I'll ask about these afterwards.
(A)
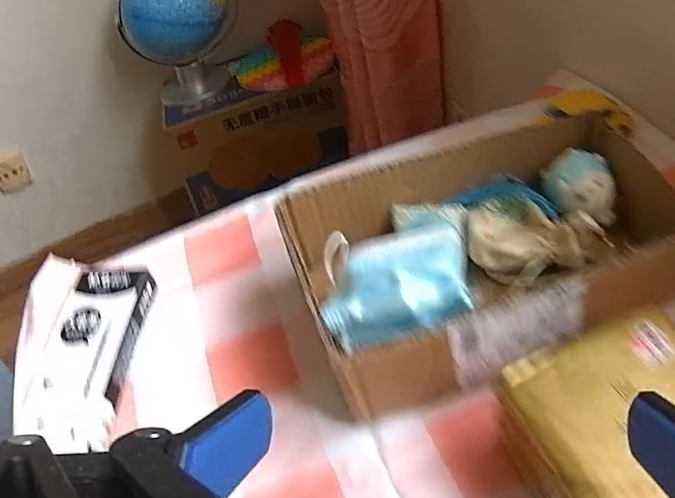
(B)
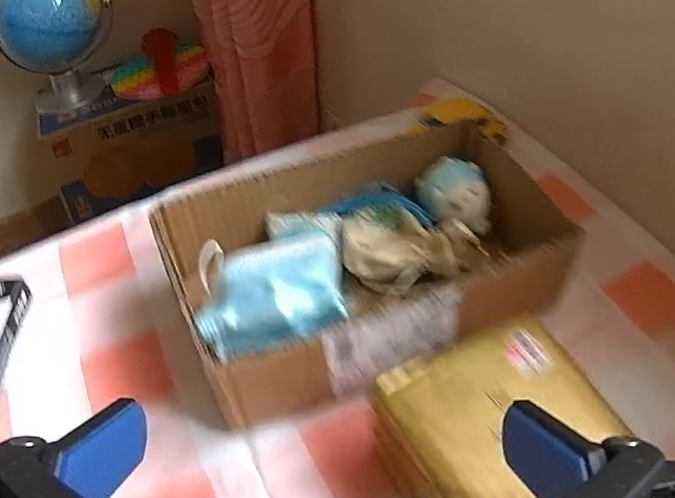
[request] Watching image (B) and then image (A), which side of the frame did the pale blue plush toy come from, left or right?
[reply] left
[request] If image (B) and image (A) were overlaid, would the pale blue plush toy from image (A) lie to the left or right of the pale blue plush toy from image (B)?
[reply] right
